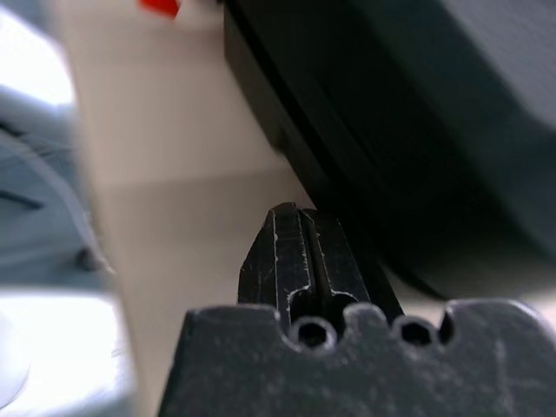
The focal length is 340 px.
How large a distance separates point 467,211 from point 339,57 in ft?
0.150

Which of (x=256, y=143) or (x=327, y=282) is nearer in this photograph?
(x=327, y=282)

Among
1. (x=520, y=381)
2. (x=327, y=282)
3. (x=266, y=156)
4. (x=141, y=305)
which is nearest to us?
(x=520, y=381)

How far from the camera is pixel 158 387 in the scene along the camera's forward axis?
0.089 metres

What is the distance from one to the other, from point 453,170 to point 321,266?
0.034 meters

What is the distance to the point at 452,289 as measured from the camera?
9.5cm

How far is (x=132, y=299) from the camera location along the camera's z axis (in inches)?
3.78

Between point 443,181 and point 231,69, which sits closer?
point 443,181

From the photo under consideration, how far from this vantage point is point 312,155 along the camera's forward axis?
0.095m

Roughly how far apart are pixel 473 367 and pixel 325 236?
0.037m

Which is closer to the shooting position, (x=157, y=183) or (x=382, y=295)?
(x=382, y=295)

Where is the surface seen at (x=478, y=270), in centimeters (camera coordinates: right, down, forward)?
(5.0, 1.6, 8.4)

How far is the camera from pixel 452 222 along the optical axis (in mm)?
77

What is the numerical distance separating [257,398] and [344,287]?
0.089 ft

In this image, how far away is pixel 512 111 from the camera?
7.0 cm

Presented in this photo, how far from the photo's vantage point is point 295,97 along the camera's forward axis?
9.8 centimetres

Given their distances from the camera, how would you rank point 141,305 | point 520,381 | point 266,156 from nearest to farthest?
point 520,381, point 141,305, point 266,156

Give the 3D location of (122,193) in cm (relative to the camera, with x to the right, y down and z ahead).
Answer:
(-4.9, -0.3, 11.1)

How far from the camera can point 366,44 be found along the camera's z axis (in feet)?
0.239

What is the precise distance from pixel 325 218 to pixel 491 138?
0.038m

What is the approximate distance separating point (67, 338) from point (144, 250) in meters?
0.219

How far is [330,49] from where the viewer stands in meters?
0.084

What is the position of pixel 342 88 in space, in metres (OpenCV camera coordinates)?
(0.017, -0.028, 0.084)
